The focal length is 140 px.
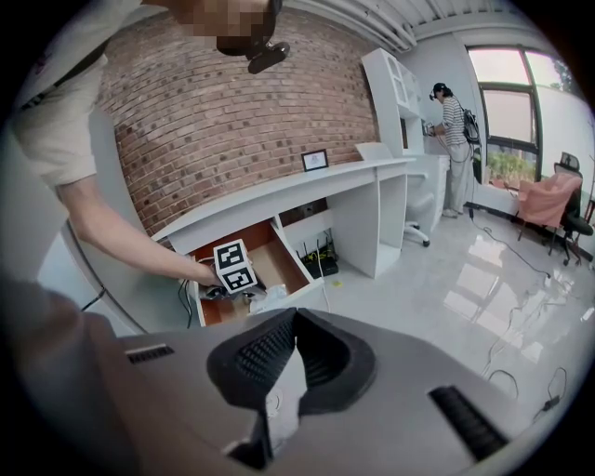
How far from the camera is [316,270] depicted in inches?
41.79

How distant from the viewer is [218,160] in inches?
28.10

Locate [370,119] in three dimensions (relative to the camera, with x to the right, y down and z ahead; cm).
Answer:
(75.3, -125.7, 111.6)

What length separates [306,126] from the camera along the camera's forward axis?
2.886ft

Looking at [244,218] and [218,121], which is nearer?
[244,218]

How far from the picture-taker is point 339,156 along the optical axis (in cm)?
110.1

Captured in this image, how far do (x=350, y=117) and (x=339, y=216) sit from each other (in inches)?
38.28

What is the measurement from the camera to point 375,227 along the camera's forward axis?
73.0 centimetres

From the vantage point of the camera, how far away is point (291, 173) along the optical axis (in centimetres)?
95.9

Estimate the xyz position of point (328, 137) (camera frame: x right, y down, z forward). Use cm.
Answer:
(24.3, -83.2, 98.9)

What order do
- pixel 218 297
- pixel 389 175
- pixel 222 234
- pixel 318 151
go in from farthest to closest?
1. pixel 318 151
2. pixel 389 175
3. pixel 222 234
4. pixel 218 297

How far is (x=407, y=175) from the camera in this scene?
1.102m

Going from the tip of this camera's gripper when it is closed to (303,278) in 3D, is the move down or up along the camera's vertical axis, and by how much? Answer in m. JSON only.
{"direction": "down", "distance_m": 0.058}

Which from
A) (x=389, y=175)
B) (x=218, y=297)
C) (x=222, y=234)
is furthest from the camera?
(x=389, y=175)

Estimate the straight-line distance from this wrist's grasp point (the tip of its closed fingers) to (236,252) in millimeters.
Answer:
216

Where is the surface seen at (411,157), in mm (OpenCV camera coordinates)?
(1061, -767, 1003)

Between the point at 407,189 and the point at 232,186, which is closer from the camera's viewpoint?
the point at 232,186

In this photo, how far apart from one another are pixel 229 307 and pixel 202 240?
0.224 m

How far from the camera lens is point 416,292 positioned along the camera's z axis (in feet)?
2.363

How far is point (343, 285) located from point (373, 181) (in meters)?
0.689

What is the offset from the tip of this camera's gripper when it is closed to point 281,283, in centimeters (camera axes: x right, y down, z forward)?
(-5.2, 9.5, 34.5)

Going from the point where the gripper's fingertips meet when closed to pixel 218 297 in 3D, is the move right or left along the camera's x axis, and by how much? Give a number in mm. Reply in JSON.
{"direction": "left", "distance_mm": 194}

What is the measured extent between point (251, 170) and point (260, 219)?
593 mm

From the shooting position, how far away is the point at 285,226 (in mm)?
944

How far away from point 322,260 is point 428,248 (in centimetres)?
98.1

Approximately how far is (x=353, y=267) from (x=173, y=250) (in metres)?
1.302

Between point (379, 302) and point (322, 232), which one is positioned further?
point (322, 232)
